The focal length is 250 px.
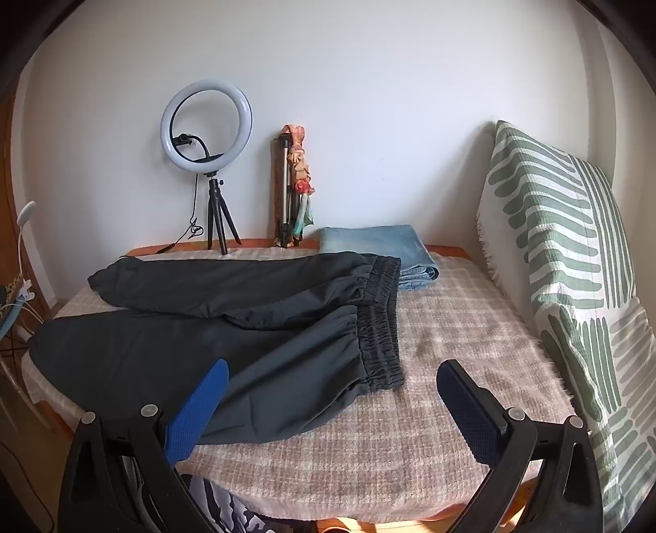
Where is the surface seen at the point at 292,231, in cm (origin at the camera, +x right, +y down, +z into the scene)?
(-9.9, -13.8, 63.7)

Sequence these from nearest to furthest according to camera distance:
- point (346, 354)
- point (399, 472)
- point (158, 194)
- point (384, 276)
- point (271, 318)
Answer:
1. point (399, 472)
2. point (346, 354)
3. point (271, 318)
4. point (384, 276)
5. point (158, 194)

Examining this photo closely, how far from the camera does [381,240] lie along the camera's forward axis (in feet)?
2.041

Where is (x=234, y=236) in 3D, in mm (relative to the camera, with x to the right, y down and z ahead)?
(-277, -138, 681)

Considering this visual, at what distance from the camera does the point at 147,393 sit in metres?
0.260

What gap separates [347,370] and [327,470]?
130mm

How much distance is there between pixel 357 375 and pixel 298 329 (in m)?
0.126

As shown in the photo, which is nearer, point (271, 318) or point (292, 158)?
point (271, 318)

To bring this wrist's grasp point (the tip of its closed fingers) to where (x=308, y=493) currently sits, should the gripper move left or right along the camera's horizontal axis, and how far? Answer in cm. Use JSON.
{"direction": "left", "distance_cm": 2.4}

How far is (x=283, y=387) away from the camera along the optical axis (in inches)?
10.99

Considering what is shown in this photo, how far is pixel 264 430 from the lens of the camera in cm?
23.9

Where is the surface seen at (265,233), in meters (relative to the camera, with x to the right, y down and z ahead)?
(-0.195, -0.153, 0.732)

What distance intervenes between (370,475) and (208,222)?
0.684m

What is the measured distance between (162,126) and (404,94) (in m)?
0.628

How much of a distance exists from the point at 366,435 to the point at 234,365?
19.9 centimetres

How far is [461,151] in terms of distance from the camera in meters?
0.565

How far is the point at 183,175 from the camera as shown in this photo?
0.630m

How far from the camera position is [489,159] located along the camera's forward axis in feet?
1.853

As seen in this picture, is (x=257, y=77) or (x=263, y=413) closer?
(x=263, y=413)

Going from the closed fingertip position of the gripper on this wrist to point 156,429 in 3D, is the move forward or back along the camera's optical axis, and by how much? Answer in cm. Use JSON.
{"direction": "back", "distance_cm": 7.5}

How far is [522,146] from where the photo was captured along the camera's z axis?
1.404 ft

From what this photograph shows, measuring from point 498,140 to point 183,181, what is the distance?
0.922 m

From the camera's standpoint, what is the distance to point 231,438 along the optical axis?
0.737 ft

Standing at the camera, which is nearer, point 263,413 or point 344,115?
point 263,413

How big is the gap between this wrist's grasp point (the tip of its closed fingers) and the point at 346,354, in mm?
206

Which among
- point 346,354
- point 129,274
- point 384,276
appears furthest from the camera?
point 129,274

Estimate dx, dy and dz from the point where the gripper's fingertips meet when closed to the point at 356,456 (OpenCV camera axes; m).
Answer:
(0.027, 0.150, 0.097)
